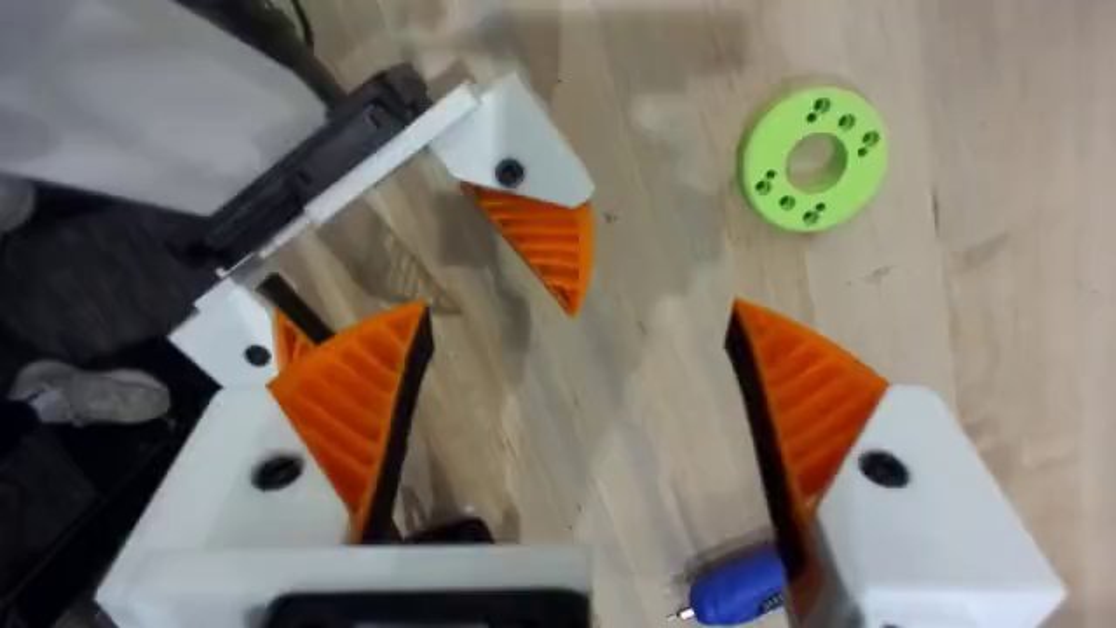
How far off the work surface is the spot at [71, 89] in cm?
About 26.0 cm

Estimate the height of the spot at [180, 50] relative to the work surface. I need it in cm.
About 24.5 cm

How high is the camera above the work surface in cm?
About 41.6 cm

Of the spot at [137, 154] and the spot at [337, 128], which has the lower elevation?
The spot at [337, 128]

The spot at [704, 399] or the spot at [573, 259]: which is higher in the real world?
The spot at [573, 259]

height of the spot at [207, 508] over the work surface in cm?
About 34.7 cm

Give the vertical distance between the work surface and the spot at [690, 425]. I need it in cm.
About 0.0 cm

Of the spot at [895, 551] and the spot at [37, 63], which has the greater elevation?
The spot at [895, 551]

